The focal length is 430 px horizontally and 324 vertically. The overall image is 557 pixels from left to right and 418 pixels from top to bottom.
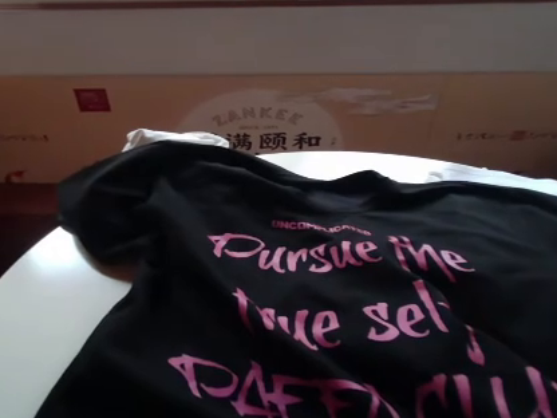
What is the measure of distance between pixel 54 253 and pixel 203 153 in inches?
9.90

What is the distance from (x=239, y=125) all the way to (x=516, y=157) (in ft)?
3.192

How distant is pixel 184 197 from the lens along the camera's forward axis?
506 millimetres

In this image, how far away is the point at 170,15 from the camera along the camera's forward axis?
1183 millimetres

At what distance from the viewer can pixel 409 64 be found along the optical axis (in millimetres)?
1295

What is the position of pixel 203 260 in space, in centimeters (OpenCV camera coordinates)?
(-7.6, 6.8, 43.7)

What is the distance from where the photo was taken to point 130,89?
1326 millimetres

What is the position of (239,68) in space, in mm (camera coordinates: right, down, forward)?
(-123, -593, 1303)

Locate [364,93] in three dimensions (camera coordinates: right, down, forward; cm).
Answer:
(27.7, -49.8, 136.9)

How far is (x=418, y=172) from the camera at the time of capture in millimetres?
682

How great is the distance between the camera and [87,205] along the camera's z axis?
1.668 ft

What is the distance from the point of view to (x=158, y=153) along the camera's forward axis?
1.796 feet

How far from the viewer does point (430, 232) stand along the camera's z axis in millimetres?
516

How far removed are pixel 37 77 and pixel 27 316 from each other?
4.123 ft

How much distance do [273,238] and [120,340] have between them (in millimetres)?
210

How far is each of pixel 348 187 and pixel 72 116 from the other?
3.910 ft

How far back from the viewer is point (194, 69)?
4.258 feet
